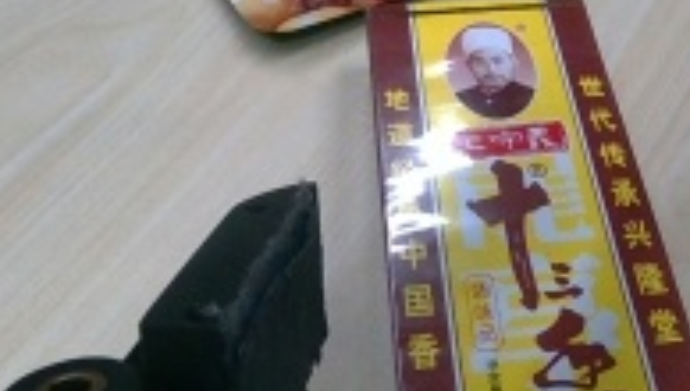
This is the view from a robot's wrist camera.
1. does the camera sit more than 30 cm from point [506, 186]
Reply YES or NO.
NO
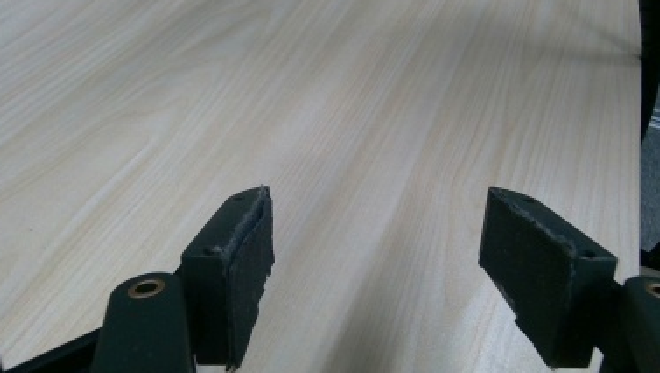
2. does the camera sit more than 50 cm from point [161, 20]
Reply YES or NO.
NO
